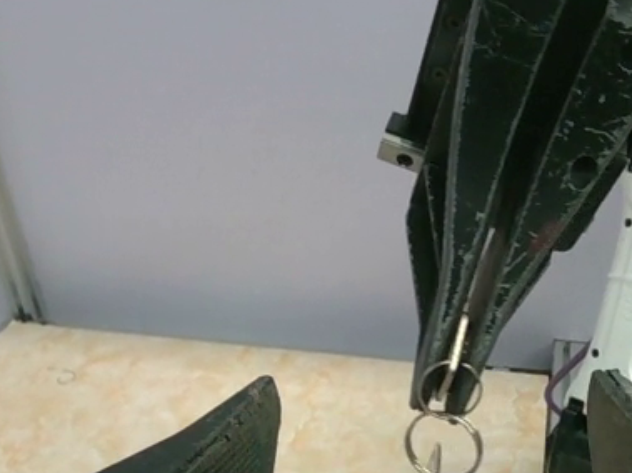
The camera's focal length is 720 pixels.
Q1. Quick one: depth of point (52, 405) in cm? Return JSON.
A1. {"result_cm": 84.4}

Q2. Do you think point (59, 430) or point (571, 415) is closer to the camera? Return JSON.
A2. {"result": "point (571, 415)"}

Q3. Point (314, 263) and point (52, 405): distance in cm? Return JSON.
A3. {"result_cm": 33.5}

Q4. distance camera point (314, 263)
Use cm. Return JSON.
A4. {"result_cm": 90.9}

Q5. Say whether point (14, 105) is located less than 62 cm from the camera that shot this. Return JSON.
A5. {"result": false}

Q6. Which is at less depth: point (596, 37) or point (82, 169)? Return JSON.
A6. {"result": "point (596, 37)"}

Q7. How long would a straight line from point (14, 105) to point (59, 430) be in cm? Return JSON.
A7. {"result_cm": 39.8}

